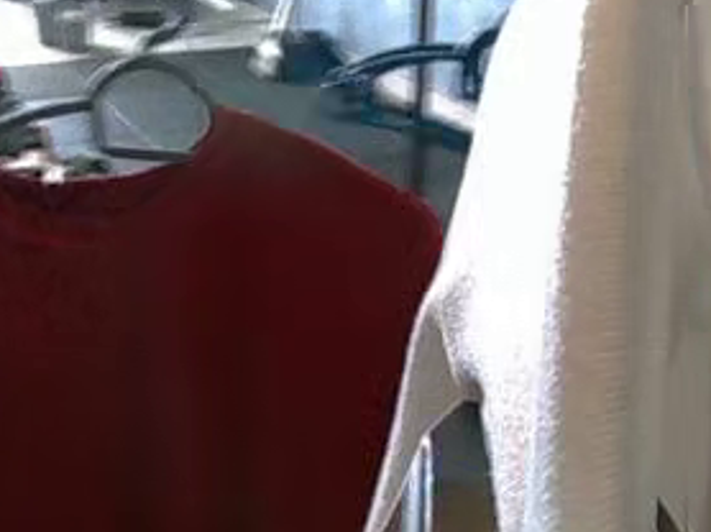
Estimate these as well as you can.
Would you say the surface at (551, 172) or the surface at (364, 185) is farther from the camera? the surface at (364, 185)
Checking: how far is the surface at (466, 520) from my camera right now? 3.2 inches
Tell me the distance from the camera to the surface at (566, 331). 3.0 inches
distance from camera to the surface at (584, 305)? 3.0 inches
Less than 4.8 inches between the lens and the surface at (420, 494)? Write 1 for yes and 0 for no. 1
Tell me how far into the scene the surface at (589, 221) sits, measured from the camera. 3.2 inches
